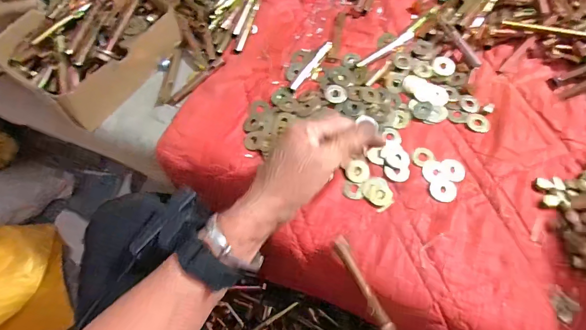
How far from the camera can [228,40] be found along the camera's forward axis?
1.662 ft

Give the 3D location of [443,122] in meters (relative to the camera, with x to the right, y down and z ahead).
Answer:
(0.178, -0.050, 0.425)

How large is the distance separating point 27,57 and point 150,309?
0.400 m

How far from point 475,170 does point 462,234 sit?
77 mm

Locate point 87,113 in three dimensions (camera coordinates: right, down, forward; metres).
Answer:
(-0.256, -0.065, 0.449)

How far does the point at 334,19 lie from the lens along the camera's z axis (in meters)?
0.506

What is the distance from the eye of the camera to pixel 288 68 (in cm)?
47.6

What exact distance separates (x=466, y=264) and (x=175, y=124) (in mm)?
367

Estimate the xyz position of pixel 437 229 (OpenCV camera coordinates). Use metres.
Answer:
(0.149, 0.067, 0.372)

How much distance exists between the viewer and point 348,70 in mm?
461

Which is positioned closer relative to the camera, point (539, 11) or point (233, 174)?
point (233, 174)

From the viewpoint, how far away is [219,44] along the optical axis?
0.504 meters

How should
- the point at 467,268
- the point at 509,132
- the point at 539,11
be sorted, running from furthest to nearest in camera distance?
1. the point at 539,11
2. the point at 509,132
3. the point at 467,268

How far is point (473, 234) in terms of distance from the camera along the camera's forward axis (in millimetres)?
367

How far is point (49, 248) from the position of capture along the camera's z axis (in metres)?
0.774

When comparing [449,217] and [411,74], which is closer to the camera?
[449,217]

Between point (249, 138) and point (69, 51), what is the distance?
23.7 centimetres

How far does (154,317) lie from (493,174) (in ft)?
1.184

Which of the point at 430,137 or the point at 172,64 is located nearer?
the point at 430,137

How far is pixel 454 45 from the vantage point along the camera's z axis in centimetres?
46.2

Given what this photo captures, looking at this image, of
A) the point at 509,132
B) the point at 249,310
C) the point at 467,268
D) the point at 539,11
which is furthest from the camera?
the point at 249,310

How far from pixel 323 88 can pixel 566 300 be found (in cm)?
33.1

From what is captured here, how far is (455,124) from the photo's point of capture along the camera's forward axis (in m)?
0.427
